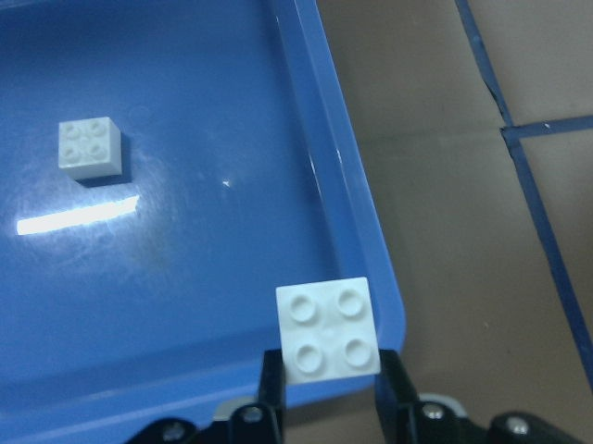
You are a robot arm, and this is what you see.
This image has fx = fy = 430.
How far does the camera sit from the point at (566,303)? Its depth is about 258 mm.
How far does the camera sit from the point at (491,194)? Its depth is about 279 mm.
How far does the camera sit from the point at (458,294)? Its depth is about 260 mm.
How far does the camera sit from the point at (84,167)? Its depth is about 265 mm.
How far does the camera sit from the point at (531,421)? Its depth is about 106 mm.
